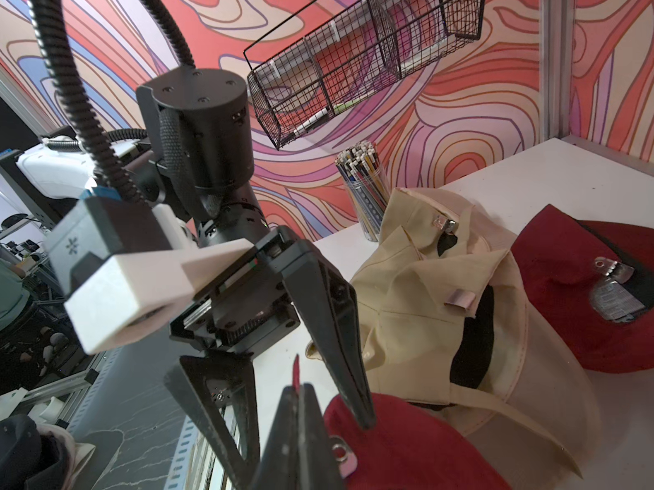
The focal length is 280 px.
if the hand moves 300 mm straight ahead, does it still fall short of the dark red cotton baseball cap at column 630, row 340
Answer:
no
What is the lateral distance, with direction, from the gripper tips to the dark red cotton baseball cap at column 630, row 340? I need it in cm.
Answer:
right by 28.7
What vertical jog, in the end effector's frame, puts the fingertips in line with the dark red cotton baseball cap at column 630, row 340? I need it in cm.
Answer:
down by 9.4
